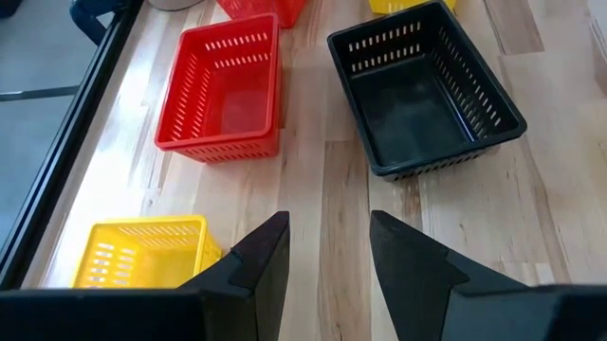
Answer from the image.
Q1. Identify whether the end effector should move up or down in the wrist image to point at the black basket near (422, 90).
A1. Shift up, then it points at the black basket near (422, 90).

Q2. How far must I push the gripper forward so the fingertips line up with the black basket near (422, 90), in mm?
A2. Roughly 240 mm ahead of the tips.

Q3. Quick one: is the black basket near (422, 90) leftward of the tool tip?
A3. No

